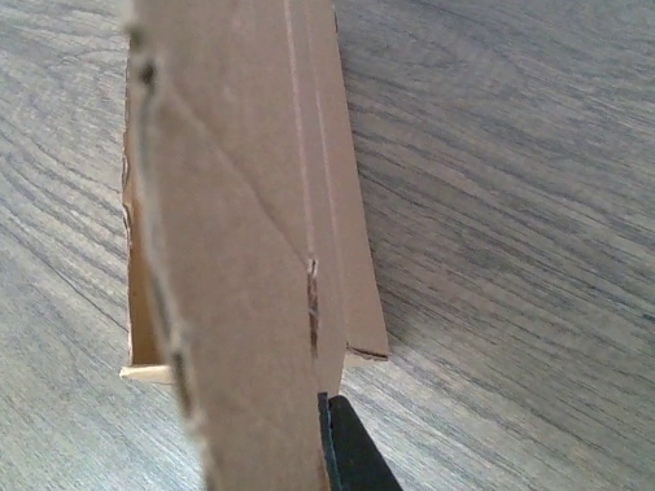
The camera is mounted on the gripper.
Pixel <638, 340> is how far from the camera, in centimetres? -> 19.7 centimetres from the camera.
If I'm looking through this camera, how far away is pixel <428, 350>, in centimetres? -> I'd estimate 21.3 centimetres.
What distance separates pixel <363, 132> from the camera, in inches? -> It's about 9.8 inches away.
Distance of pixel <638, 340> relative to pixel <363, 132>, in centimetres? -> roughly 14.6 centimetres
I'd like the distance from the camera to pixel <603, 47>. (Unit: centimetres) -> It's about 23.4 centimetres away.
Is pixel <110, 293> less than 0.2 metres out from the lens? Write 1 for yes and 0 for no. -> 0
